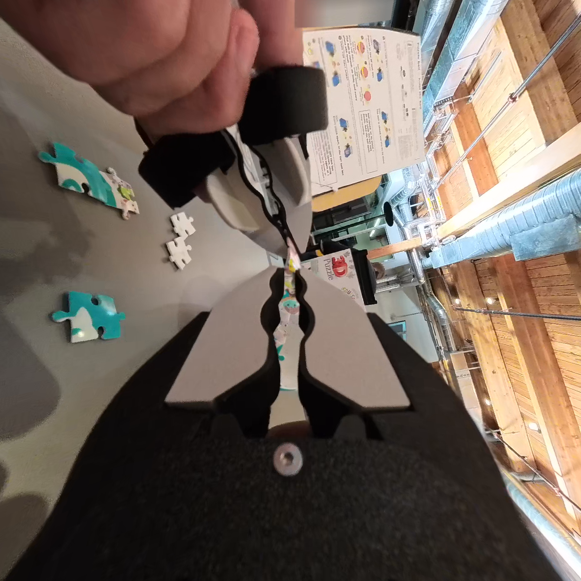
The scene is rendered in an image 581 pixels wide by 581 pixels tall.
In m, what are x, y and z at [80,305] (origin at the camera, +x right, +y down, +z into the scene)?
(-0.115, 0.008, 0.134)

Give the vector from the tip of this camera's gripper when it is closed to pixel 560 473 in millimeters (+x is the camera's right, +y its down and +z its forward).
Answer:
(3690, 2514, 3187)

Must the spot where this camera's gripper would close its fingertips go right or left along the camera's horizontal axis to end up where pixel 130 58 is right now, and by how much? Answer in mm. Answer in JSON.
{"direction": "left", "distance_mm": 37}

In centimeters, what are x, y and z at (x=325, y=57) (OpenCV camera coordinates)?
(6.9, -45.6, 47.8)

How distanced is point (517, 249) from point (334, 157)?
9.304ft

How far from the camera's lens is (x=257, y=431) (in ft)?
0.823

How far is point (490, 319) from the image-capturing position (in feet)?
15.315

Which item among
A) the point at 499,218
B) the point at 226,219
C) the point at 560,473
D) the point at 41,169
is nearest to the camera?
the point at 226,219

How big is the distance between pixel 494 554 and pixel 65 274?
0.623ft

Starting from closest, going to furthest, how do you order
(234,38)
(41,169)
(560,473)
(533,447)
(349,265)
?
(234,38)
(41,169)
(349,265)
(560,473)
(533,447)

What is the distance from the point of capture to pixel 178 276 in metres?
0.230

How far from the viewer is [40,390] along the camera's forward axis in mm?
111

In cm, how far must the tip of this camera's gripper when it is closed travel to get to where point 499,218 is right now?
338.4

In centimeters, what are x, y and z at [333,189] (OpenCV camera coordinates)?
(9.6, -22.8, 54.8)

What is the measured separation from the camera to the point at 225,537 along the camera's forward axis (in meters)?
0.040

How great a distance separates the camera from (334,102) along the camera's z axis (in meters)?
0.504

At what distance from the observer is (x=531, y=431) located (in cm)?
429.0

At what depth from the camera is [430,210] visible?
4.769 metres

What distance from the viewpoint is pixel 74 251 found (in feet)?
0.465

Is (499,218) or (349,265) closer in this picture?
(349,265)

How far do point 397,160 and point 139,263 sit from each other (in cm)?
65.8

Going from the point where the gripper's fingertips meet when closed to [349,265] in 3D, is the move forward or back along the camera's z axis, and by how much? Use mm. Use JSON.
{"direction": "forward", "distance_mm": 444}

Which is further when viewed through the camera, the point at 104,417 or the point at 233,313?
the point at 233,313

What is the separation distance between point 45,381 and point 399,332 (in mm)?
1990

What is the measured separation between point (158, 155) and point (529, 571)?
157 mm

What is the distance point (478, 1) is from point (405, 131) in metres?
3.457

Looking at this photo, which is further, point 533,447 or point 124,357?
point 533,447
